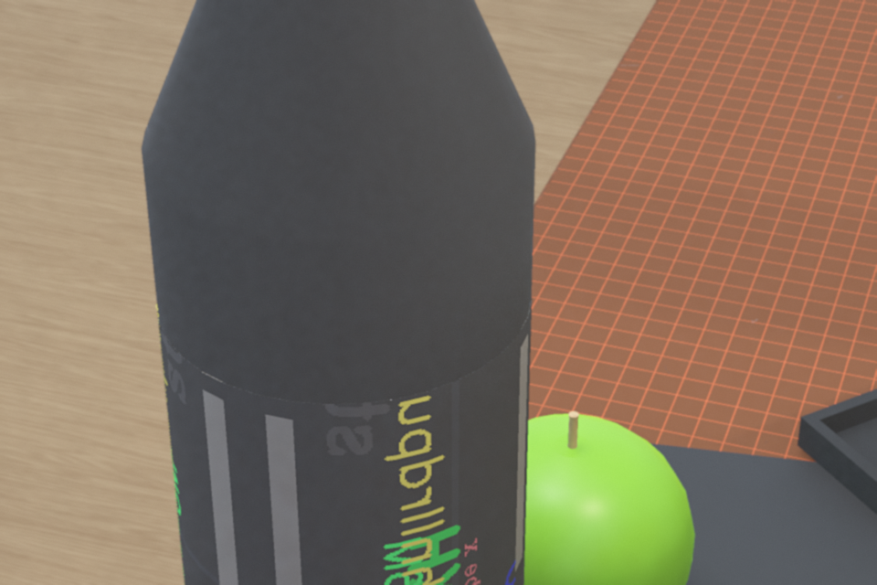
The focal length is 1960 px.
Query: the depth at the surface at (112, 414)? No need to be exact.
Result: Roughly 180 cm from the viewpoint.
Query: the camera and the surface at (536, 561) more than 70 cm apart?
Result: No
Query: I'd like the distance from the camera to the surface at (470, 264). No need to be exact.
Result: 36 cm.
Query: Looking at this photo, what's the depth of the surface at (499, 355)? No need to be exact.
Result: Maybe 38 cm.
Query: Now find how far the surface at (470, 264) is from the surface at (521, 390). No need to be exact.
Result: They're about 4 cm apart.
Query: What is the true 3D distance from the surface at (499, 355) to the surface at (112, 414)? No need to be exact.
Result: Just about 145 cm.
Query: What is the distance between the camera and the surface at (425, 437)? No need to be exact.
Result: Depth: 38 cm.
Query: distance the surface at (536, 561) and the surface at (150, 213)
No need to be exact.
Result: roughly 16 cm
